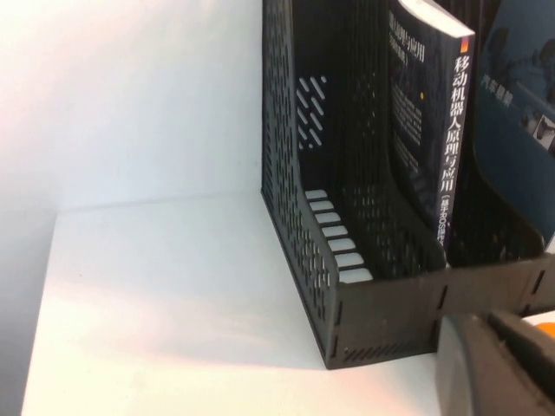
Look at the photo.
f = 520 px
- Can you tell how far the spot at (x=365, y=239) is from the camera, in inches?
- 22.0 inches.
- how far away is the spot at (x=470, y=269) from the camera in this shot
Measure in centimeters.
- The spot at (x=470, y=269) sits about 40.7 centimeters away.
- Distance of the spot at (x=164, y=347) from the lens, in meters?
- Close to 0.463 meters.
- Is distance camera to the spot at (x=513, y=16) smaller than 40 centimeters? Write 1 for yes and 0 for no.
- 0
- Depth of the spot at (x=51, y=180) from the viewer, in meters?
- Roughly 0.579 meters from the viewpoint.
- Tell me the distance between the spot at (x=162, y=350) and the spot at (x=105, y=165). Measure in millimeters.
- Approximately 231 millimeters.
